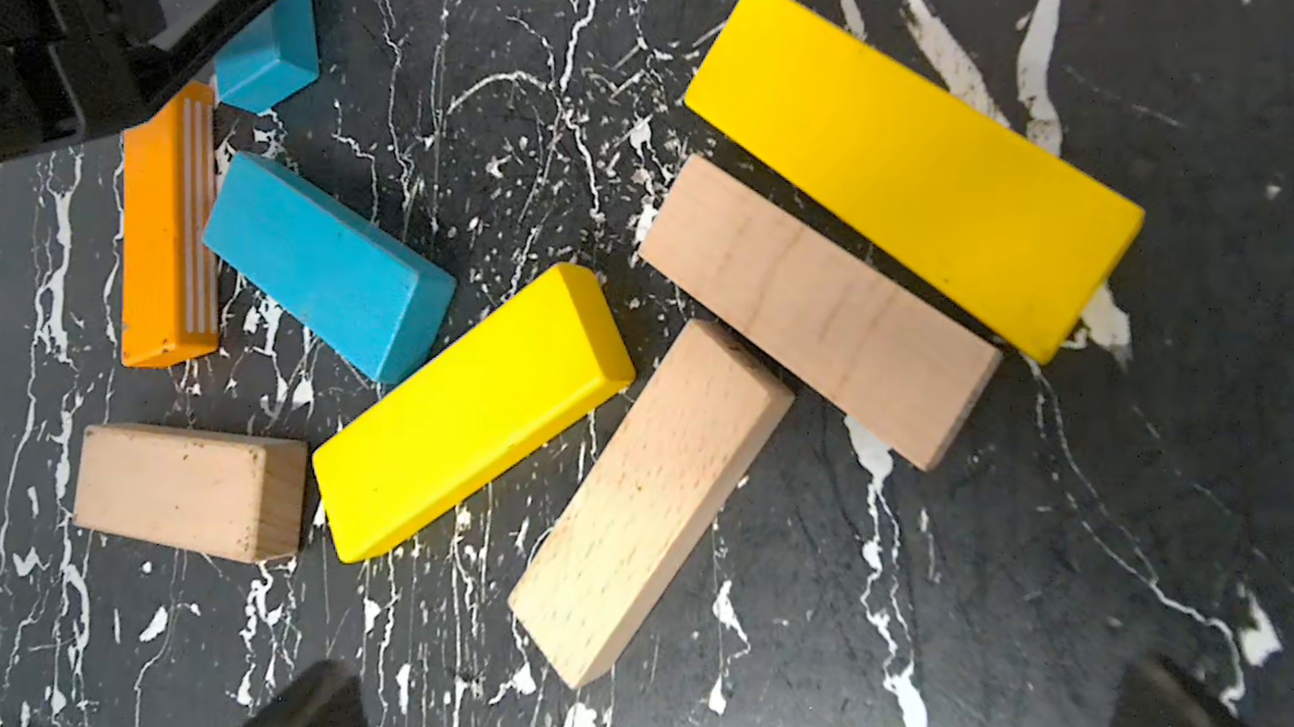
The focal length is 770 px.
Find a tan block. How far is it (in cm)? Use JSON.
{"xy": [818, 311], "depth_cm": 15.4}
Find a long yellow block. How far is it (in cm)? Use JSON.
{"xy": [916, 173], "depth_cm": 14.8}
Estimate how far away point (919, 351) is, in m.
0.144
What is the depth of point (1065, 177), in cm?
13.7
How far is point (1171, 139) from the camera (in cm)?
14.4
